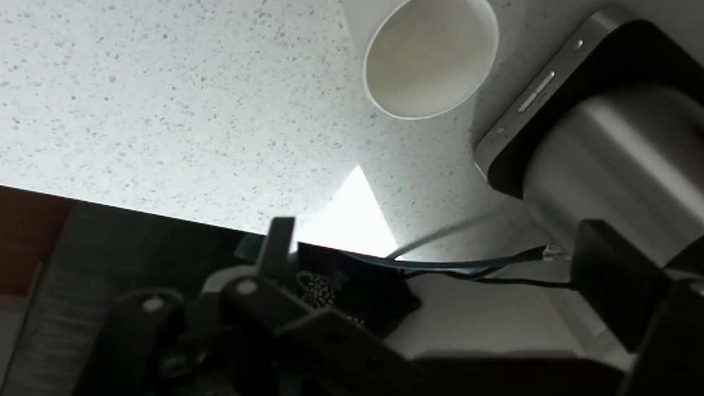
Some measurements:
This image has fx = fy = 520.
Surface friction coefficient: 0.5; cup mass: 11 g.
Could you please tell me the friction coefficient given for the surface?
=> The surface's friction coefficient is 0.5.
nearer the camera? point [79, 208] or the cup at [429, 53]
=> cup at [429, 53]
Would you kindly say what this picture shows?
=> It shows a close view of a speckled surface holding a white cup, with a metallic cylinder, some cables and dark gripper parts nearby.
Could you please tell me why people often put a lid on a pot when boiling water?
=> A lid traps heat, so the water boils sooner.
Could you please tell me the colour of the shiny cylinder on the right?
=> The cylinder is silver.
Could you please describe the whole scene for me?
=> A white cup rests on a pale, speckled surface, with a shiny metallic cylinder and a dark, silver-edged object to its right. A bright patch of light falls near the edge of the surface, and thin cables run close by. Dark gripper parts fill much of the bottom of the view.
